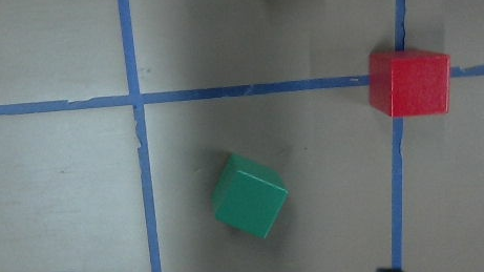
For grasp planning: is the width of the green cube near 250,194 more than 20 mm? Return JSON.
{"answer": true}

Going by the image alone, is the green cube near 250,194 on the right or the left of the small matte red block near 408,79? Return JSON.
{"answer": "left"}

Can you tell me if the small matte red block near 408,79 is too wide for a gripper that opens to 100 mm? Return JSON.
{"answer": false}

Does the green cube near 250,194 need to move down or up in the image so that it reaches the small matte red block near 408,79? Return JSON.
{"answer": "up"}

